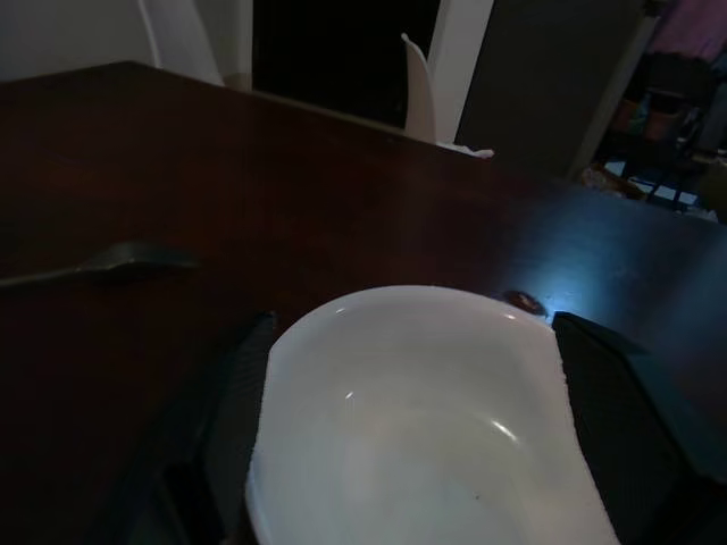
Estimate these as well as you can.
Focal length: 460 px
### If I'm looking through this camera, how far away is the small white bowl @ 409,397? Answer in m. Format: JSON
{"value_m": 0.205}

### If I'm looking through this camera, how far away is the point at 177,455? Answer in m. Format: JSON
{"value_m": 0.064}

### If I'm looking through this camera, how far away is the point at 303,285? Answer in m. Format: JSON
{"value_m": 0.274}

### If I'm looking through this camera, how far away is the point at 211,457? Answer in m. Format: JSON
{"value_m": 0.069}

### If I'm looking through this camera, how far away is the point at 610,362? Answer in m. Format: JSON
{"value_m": 0.085}

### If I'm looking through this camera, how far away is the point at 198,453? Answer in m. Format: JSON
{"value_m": 0.065}

